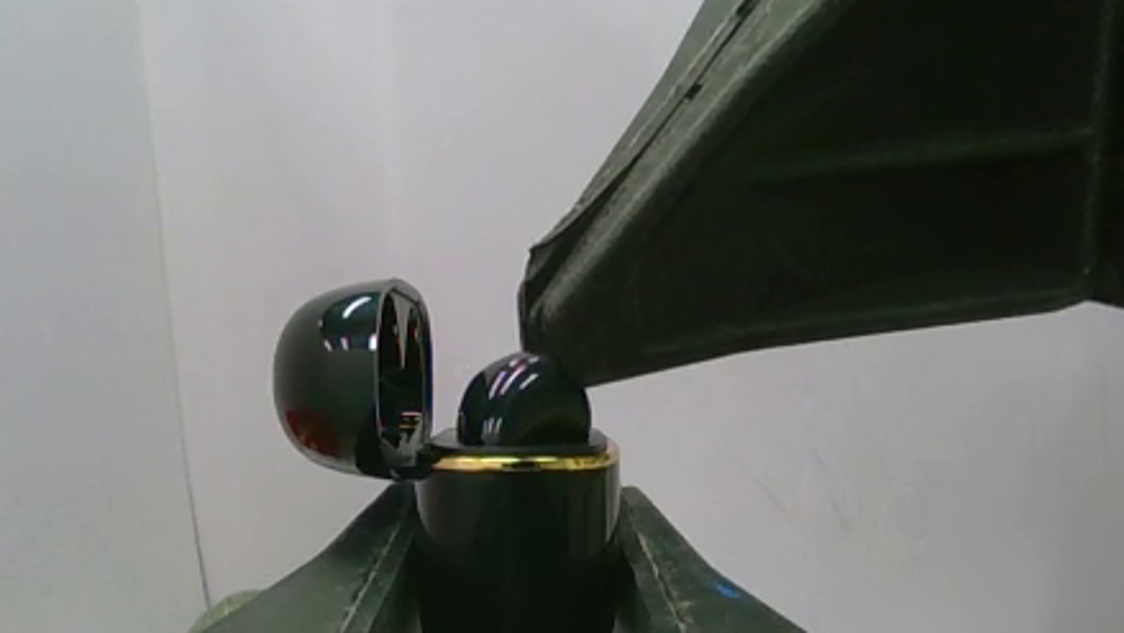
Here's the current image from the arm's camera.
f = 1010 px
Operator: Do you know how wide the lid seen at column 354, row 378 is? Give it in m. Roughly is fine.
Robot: Probably around 0.02 metres.
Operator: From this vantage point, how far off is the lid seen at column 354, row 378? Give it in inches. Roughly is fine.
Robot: Approximately 4 inches.
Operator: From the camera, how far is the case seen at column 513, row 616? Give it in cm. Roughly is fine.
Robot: Maybe 11 centimetres.
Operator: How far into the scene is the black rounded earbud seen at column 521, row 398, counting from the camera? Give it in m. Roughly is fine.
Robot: Estimated at 0.11 metres.
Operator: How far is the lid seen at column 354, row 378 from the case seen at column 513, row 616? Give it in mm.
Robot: The distance is about 30 millimetres.
